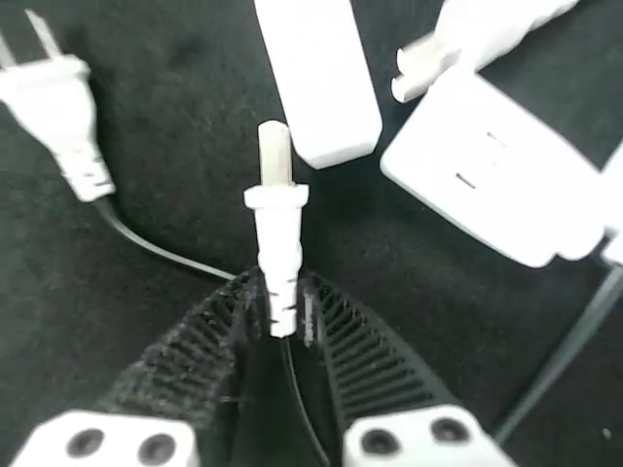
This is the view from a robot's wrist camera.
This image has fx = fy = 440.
Depth reading at the spot at pixel [540, 405], in centimetres? I'd say 13.1 centimeters.
The spot at pixel [97, 368]: more than 30 centimeters from the lens or not? Yes or no? no
closest to cam between the spot at pixel [84, 322] and the spot at pixel [121, 391]? I'd say the spot at pixel [121, 391].
In three-dimensional space, how far apart are the spot at pixel [259, 386] and the spot at pixel [447, 413], in centimetres? 7.4 centimeters or so.
How much further from the camera does the spot at pixel [443, 190] appear to be than the spot at pixel [447, 413], in centimetres? Depth difference is 3.4 centimeters.
If I'm looking through this camera, how far away is the spot at pixel [259, 386], in centimetres? Somewhere near 13.8 centimeters.
